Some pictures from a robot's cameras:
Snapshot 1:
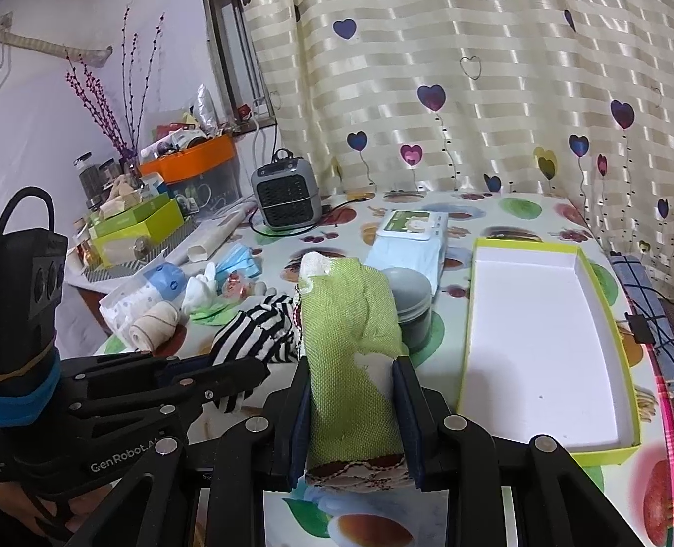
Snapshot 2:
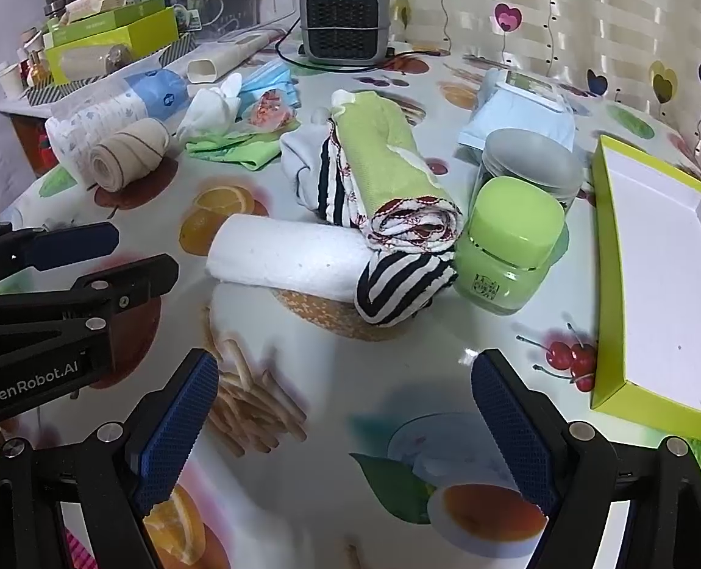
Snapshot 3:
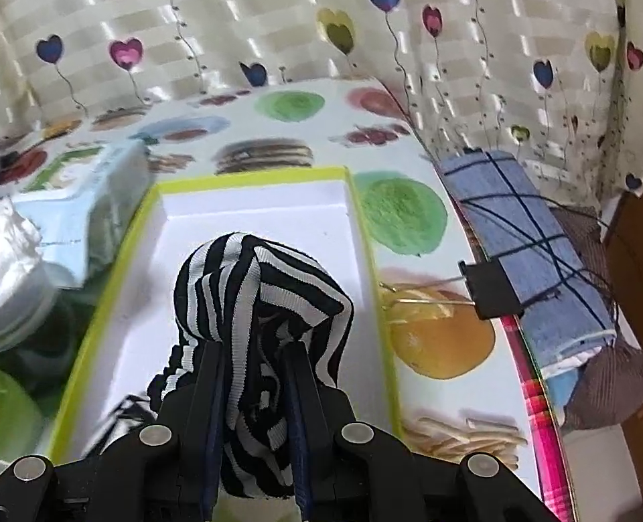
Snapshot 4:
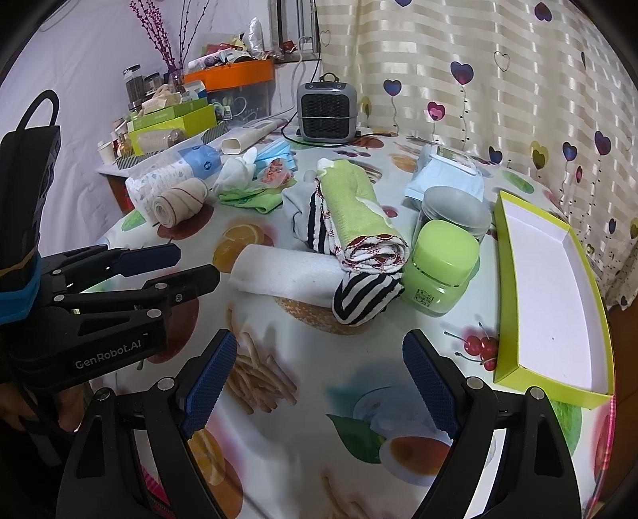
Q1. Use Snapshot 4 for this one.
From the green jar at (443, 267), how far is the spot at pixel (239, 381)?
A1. I'd say 15.8cm.

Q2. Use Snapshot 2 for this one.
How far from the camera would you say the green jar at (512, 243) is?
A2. About 16.4cm from the camera.

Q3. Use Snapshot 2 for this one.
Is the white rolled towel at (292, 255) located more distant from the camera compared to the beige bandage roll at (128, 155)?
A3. no

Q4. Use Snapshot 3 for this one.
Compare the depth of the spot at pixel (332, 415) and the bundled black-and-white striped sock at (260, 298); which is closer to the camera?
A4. The spot at pixel (332, 415), it seems.

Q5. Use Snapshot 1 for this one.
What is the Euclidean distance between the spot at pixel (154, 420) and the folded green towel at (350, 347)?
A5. Around 8.5cm.

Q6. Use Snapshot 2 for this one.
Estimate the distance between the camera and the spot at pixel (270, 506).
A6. About 13.9cm.

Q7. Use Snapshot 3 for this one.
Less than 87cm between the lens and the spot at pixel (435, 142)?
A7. yes

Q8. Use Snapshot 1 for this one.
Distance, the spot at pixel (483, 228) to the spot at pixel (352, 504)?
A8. 43.7cm or so.

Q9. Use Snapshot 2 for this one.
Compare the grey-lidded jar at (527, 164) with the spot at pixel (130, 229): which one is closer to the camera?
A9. Going with the grey-lidded jar at (527, 164).

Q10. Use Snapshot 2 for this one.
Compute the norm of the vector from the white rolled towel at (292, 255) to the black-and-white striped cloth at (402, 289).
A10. The distance is about 6.4cm.

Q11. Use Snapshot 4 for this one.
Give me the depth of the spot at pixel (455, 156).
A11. The spot at pixel (455, 156) sits about 26.5cm away.

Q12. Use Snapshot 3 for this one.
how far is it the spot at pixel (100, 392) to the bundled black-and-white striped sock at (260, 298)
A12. I get 14.2cm.

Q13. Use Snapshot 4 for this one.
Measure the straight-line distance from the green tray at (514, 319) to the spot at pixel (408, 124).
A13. I get 56.8cm.

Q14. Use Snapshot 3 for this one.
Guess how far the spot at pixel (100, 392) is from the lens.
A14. It's about 19.1cm away.

